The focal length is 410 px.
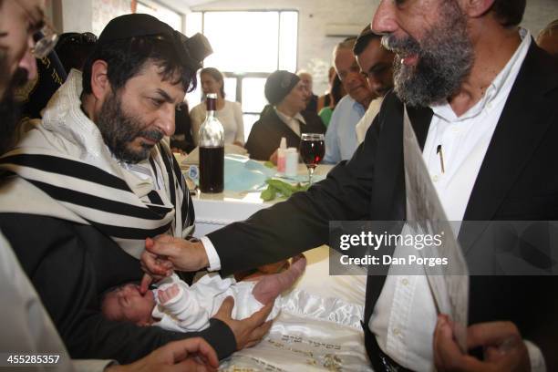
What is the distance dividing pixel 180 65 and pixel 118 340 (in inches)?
40.0

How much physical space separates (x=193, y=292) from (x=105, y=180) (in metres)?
0.54

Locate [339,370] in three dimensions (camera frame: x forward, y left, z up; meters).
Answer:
(1.43, -0.21, -0.65)

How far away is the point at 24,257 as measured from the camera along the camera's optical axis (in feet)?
3.85

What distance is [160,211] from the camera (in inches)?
62.2

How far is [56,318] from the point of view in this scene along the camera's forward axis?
122 cm

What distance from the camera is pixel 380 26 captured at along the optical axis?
1443mm

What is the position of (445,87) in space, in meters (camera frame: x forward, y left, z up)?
(1.39, -0.57, 0.33)

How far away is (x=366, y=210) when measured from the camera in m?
1.67

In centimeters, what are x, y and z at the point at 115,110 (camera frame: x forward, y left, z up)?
(155, 62, 29)

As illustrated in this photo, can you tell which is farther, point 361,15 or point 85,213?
point 361,15

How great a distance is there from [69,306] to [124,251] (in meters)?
0.29

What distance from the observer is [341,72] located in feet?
12.2

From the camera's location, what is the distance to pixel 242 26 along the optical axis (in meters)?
11.7

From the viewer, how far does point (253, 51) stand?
1174 cm

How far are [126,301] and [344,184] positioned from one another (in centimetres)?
93

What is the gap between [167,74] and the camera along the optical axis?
5.16 feet

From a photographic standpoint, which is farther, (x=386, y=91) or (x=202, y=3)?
(x=202, y=3)

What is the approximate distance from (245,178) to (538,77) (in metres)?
1.62

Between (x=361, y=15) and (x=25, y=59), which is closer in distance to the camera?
(x=25, y=59)

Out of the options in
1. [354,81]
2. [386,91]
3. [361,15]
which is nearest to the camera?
[386,91]

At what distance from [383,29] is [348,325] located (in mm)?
1183

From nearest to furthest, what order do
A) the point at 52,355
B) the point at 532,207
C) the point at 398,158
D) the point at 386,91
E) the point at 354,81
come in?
the point at 52,355, the point at 532,207, the point at 398,158, the point at 386,91, the point at 354,81
